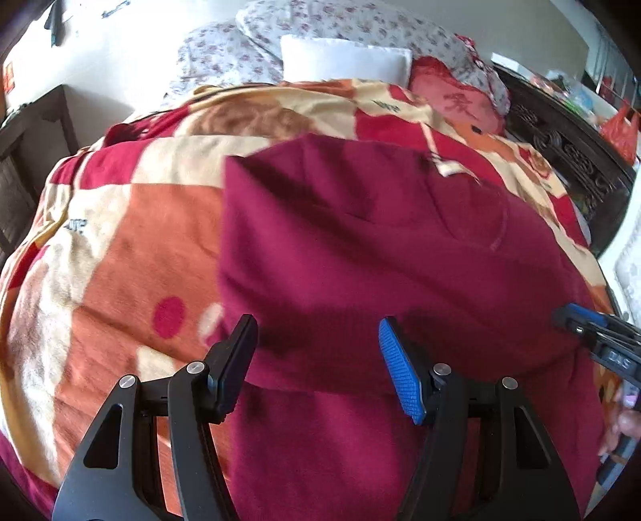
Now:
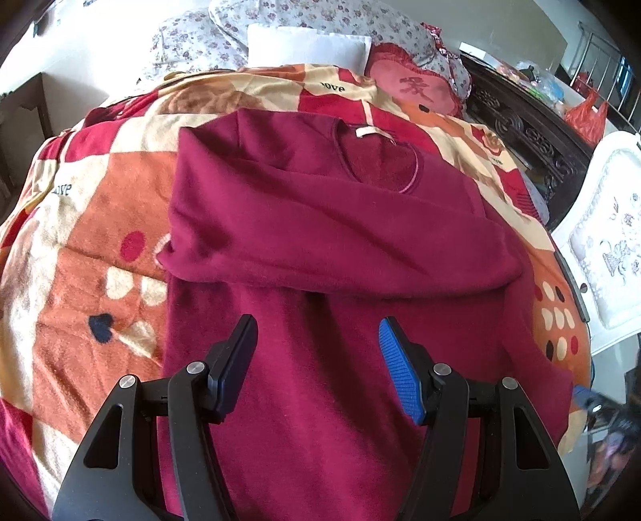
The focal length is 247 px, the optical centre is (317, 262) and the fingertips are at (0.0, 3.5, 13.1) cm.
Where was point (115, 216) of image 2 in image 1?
[142, 272]
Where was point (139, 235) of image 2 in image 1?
[176, 302]
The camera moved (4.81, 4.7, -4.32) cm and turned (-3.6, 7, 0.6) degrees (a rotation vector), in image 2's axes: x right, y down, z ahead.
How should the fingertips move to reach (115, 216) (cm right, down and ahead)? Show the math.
Match in image 1: (142, 272)
Lens distortion: too large to triangulate
Depth by eye ≈ 18.9 cm
Right of the camera ≈ -20.8 cm
Down from the camera ≈ -4.7 cm
From the fingertips = (right, down, depth) − fingertips = (-20.8, -4.7, 18.9) − (0.0, 3.5, 13.1) = (-20.8, -8.2, 5.8) cm
Between the fingers? no
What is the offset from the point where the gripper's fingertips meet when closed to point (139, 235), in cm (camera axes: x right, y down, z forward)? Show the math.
Match in image 1: (176, 302)
Lens distortion: too large to triangulate
Depth by eye ≈ 19.0 cm
Right of the camera ≈ -16.9 cm
Down from the camera ≈ -2.6 cm
From the fingertips = (right, down, depth) − fingertips = (-16.9, -2.6, 19.0) − (0.0, 3.5, 13.1) = (-16.9, -6.1, 5.9) cm
Between the fingers? no
